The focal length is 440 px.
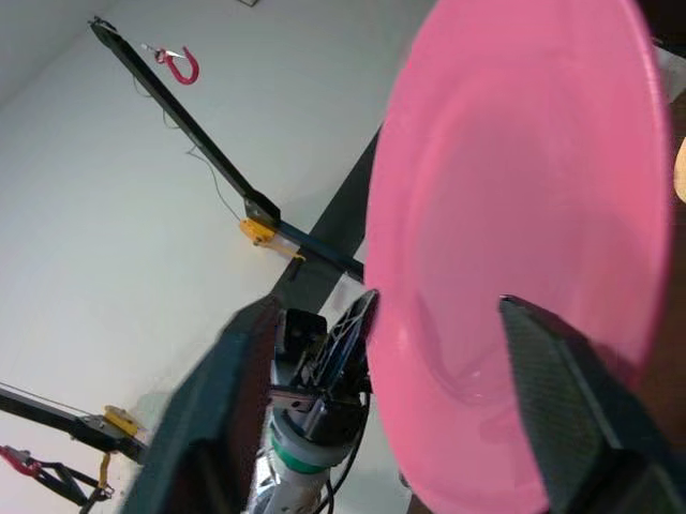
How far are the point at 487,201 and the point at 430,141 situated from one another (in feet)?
0.214

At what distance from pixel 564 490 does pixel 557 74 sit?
115mm

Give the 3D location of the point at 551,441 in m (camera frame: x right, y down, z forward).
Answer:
(0.037, 0.035, 0.077)

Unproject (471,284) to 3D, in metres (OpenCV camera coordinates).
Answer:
(0.055, 0.016, 0.187)

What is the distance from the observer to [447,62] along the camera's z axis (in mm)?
201

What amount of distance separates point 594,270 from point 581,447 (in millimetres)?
55

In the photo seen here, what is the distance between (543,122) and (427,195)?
3.87 inches

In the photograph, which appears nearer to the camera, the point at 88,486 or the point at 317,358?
the point at 317,358

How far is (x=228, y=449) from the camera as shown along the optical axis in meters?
0.068

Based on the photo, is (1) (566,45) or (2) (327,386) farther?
(2) (327,386)

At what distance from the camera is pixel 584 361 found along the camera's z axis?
7.6cm

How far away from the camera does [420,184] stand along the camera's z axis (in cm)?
24.4

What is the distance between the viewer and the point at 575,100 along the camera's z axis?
0.408 ft

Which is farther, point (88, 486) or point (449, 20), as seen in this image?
point (88, 486)

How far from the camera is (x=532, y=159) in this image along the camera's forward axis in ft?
0.496

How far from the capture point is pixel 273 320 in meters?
0.098

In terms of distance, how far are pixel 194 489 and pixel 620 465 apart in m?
0.064

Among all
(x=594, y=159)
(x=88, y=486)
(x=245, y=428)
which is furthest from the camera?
(x=88, y=486)

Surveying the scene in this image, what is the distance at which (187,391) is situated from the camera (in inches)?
2.88

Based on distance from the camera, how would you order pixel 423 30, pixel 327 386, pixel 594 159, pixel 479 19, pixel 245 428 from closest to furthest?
pixel 245 428, pixel 594 159, pixel 479 19, pixel 423 30, pixel 327 386

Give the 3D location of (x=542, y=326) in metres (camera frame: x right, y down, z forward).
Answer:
(0.040, 0.016, 0.086)

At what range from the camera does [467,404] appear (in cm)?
16.9

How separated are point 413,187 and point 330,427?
0.530ft
